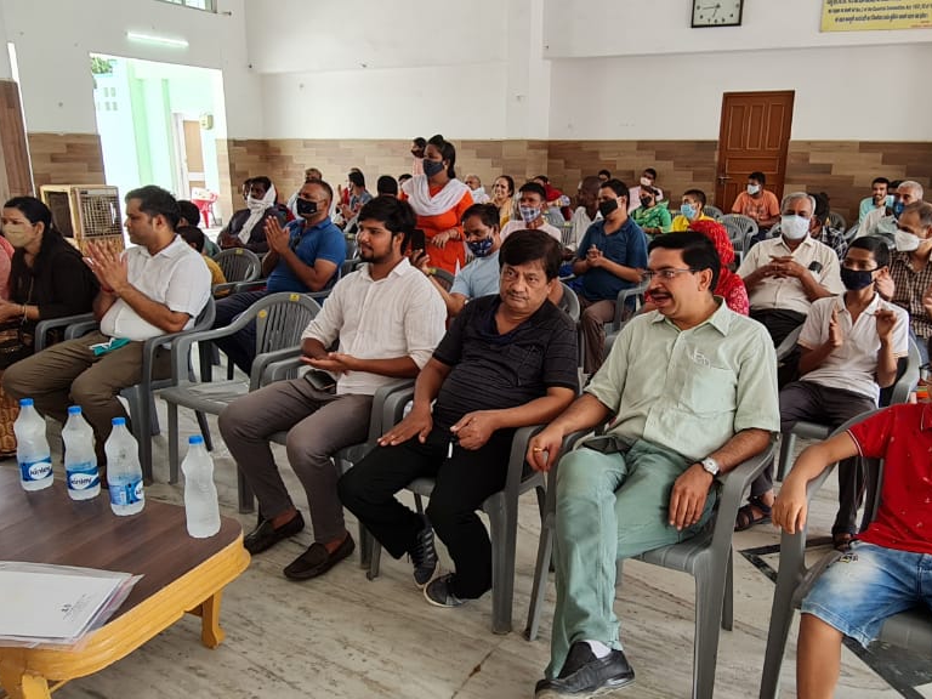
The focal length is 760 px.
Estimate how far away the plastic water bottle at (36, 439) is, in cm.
220.5
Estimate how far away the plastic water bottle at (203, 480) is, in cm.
199.6
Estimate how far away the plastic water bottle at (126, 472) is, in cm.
209.2
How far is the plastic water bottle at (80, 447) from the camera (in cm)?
218.6
